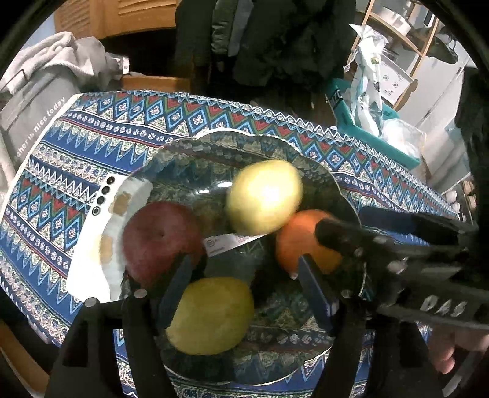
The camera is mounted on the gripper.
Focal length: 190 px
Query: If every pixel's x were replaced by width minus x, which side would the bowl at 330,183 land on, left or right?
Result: left
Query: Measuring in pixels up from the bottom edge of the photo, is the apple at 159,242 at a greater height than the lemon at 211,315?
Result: yes
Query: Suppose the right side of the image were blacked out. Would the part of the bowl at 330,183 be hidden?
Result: yes
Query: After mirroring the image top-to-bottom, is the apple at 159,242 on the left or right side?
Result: left
